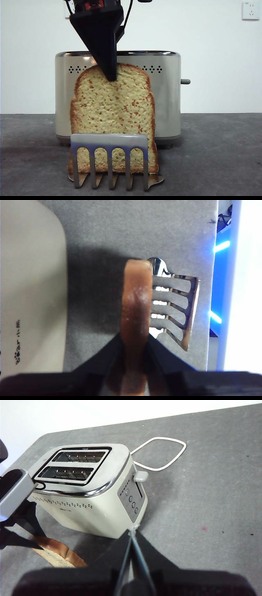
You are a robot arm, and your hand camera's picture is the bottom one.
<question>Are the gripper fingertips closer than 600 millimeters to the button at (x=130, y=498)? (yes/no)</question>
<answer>Yes</answer>
